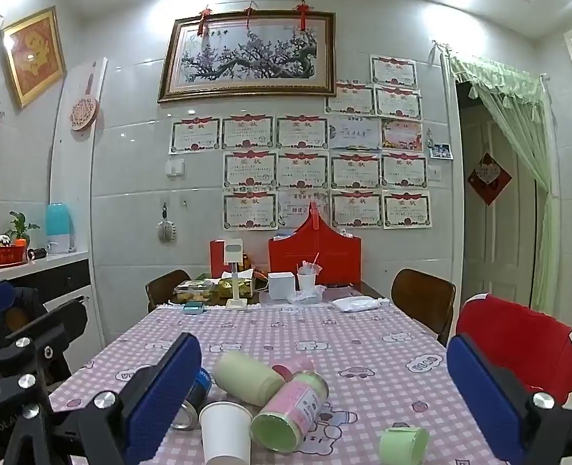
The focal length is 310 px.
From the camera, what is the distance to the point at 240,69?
1.51m

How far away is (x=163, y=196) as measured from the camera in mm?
1550

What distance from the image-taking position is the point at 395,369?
55.0 cm

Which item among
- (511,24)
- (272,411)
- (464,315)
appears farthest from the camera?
(511,24)

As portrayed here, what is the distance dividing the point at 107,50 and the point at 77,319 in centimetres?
212.9

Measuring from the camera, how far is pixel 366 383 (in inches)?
20.12

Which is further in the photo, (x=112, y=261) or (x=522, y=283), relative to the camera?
(x=522, y=283)

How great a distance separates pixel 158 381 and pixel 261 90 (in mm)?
1640

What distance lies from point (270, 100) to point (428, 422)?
61.12 inches

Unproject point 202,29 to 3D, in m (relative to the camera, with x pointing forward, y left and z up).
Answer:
(1.485, 0.522, 1.181)

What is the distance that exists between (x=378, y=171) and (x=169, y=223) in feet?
3.70

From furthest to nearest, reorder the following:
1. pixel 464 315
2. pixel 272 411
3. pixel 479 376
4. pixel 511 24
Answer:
pixel 511 24 > pixel 464 315 > pixel 272 411 > pixel 479 376

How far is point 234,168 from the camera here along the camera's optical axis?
60.94 inches

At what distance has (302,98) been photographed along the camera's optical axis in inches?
60.36

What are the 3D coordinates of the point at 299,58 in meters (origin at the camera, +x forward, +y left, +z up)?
(1.507, -0.049, 0.951)

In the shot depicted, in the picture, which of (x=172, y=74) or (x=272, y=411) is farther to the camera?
(x=172, y=74)

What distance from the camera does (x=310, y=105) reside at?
153.5 centimetres

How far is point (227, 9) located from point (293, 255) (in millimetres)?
1510

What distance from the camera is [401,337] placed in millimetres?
710

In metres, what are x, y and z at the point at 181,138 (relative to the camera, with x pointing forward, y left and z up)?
(1.537, 0.562, 0.500)

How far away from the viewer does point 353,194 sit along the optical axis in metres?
1.56

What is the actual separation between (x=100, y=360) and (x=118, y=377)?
0.10m

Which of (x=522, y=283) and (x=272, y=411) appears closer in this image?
(x=272, y=411)
